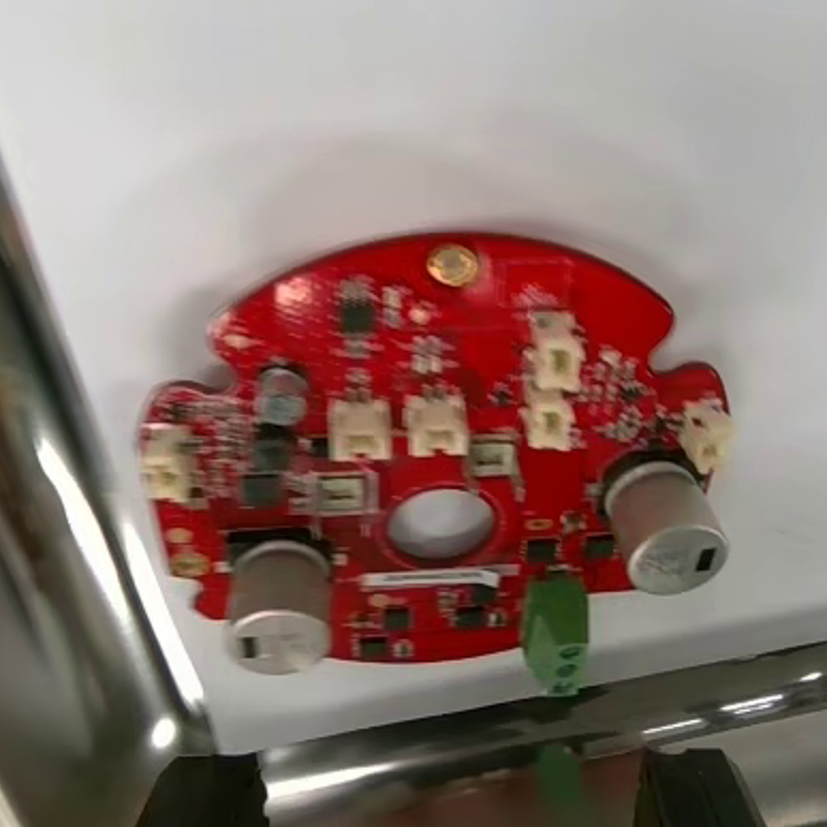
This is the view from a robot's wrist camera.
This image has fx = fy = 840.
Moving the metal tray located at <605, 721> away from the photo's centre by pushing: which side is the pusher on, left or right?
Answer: left
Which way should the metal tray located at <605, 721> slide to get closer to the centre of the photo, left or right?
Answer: left
